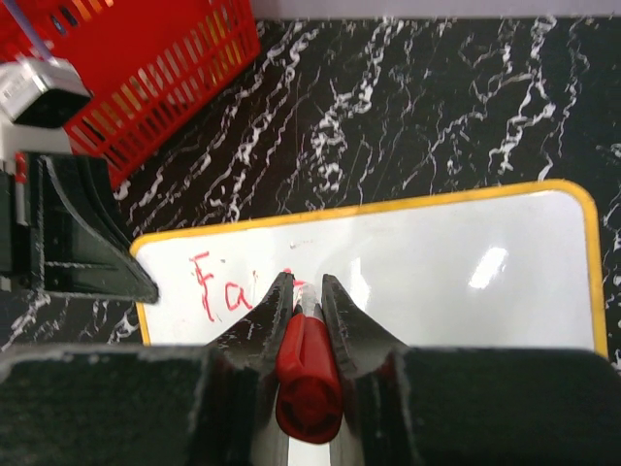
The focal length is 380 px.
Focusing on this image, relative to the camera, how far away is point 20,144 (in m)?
0.26

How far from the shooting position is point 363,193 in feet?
1.41

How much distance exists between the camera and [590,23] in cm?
48.6

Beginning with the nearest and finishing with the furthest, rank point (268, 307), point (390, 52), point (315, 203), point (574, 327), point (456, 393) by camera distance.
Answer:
point (456, 393)
point (268, 307)
point (574, 327)
point (315, 203)
point (390, 52)

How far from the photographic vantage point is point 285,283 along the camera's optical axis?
0.13 metres

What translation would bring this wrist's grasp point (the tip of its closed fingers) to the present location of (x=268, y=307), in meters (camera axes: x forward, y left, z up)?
(-0.041, 0.011, -0.001)

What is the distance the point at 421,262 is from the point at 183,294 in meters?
0.17

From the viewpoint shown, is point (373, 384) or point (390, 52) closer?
point (373, 384)

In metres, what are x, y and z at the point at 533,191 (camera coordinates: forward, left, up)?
(0.210, -0.122, 0.025)

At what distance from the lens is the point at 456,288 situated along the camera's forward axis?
223 mm

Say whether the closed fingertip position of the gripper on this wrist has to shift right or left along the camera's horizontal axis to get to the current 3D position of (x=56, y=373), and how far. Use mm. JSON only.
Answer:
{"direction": "left", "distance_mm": 21}

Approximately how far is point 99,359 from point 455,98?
1.690 feet

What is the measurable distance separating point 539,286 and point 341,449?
0.19m

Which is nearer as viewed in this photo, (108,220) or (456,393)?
(456,393)

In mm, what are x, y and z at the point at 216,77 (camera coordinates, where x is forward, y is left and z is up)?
(578, 149, 244)

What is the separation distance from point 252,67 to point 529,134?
1.398ft

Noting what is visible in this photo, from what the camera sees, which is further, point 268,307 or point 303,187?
point 303,187

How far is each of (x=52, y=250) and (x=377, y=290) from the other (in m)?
0.23

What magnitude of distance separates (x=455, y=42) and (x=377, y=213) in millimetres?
428

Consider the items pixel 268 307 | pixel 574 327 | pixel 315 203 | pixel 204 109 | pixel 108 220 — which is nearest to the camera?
pixel 268 307

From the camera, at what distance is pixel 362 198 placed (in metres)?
0.43

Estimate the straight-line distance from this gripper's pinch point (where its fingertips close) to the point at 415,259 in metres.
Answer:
0.10

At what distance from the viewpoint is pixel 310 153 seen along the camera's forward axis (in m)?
0.48

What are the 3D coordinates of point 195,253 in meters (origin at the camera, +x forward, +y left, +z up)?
(0.264, 0.083, -0.012)

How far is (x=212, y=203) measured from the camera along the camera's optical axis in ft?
1.57

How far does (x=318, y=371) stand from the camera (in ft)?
0.24

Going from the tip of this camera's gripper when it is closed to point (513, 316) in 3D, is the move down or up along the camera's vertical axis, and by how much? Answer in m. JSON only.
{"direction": "down", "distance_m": 0.026}
